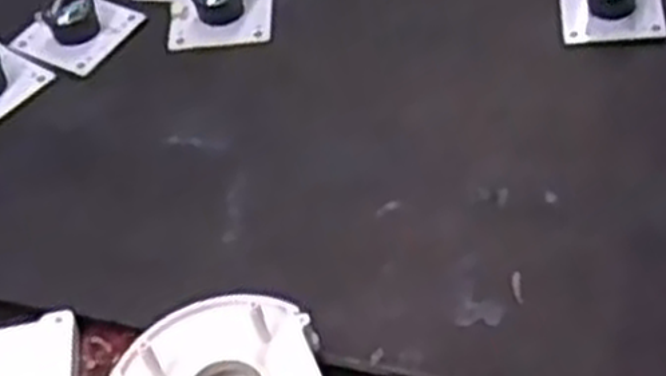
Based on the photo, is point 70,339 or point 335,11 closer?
point 70,339

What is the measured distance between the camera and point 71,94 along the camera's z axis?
0.45 meters

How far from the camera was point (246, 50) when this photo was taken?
18.12 inches

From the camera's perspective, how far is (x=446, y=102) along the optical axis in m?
0.42

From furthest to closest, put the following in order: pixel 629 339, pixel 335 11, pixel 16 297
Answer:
pixel 335 11
pixel 16 297
pixel 629 339

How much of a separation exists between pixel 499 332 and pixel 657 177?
0.296 ft

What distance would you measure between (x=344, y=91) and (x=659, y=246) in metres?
0.14

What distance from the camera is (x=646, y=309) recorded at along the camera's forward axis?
1.142 feet

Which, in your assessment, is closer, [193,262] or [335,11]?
[193,262]

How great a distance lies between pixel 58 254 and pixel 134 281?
0.03 metres

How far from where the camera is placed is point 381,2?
0.47 metres

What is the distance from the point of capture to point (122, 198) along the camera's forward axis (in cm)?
40.6

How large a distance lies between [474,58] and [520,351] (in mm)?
145

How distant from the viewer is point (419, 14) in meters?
0.46

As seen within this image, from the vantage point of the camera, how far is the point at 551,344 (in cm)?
34.2

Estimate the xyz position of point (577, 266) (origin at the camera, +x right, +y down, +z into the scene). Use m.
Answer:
(0.084, 0.027, 0.359)

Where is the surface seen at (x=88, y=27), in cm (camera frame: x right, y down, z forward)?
(-10.5, -6.9, 47.0)

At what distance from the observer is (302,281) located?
1.208 feet

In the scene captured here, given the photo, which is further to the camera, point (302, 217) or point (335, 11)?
point (335, 11)

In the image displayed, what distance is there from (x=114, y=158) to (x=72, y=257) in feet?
0.17

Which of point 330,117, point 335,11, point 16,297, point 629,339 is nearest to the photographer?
point 629,339

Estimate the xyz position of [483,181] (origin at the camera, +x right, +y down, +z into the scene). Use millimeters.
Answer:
(56, -3, 389)
